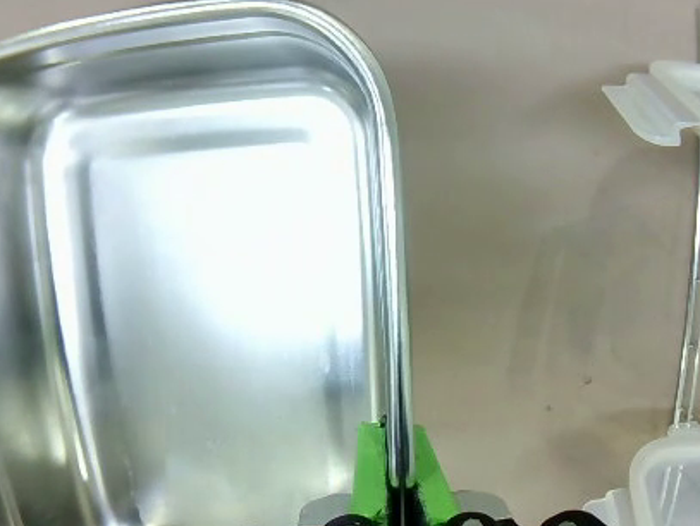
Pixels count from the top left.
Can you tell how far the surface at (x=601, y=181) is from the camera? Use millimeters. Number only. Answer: 303
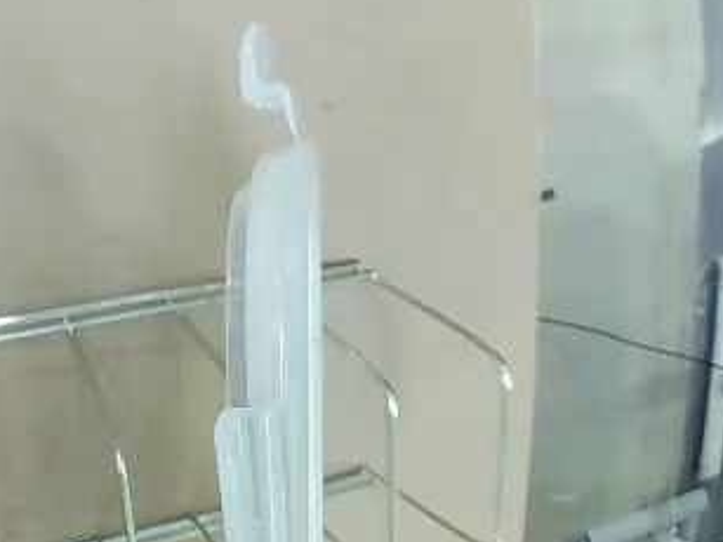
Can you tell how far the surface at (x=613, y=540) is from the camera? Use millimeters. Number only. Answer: 1731
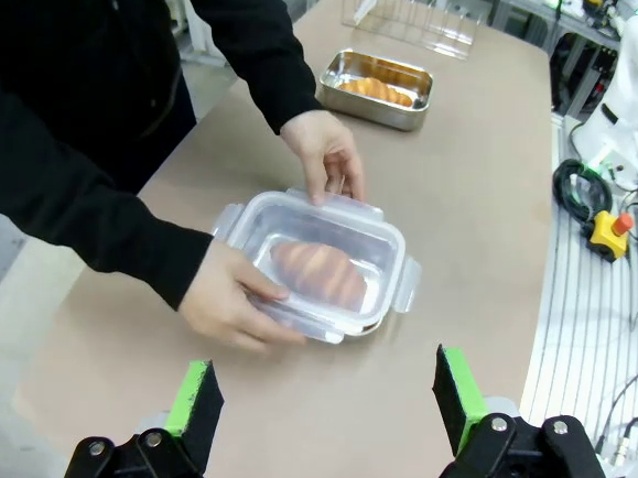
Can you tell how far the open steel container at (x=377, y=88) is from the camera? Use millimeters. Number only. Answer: 649
